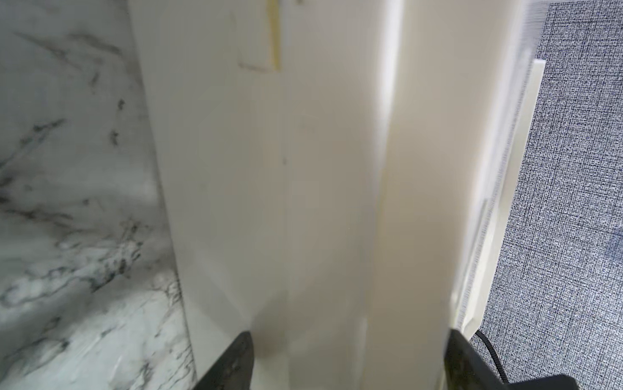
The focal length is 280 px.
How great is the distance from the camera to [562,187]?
59.2 centimetres

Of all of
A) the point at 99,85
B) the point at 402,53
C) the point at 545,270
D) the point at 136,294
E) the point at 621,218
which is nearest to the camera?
the point at 402,53

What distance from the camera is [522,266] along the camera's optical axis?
25.85 inches

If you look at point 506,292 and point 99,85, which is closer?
point 99,85

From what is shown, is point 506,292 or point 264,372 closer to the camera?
point 264,372

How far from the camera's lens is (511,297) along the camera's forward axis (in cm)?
67.8

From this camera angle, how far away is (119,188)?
3.17 inches

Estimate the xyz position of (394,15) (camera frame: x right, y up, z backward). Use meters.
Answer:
(0.014, 0.029, -0.046)

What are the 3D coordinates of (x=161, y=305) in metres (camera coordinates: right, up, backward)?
(-0.048, -0.034, -0.100)

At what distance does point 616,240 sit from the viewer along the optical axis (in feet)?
1.78

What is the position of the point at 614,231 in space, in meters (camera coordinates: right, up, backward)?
(0.651, -0.073, -0.544)

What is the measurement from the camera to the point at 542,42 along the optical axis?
584 mm

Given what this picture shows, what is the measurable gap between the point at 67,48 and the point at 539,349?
933 millimetres

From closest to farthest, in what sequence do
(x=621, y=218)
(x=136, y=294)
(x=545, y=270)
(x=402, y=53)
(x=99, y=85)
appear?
(x=402, y=53)
(x=99, y=85)
(x=136, y=294)
(x=621, y=218)
(x=545, y=270)

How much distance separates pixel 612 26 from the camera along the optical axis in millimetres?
511

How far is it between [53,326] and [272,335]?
0.05m

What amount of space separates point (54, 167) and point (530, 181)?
2.650ft

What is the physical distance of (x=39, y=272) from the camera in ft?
0.24

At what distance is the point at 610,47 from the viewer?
51.7 cm

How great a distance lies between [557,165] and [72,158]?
0.81 meters

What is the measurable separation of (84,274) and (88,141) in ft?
0.11

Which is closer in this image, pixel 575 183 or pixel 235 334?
pixel 235 334

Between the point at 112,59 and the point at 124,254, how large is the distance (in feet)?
0.16
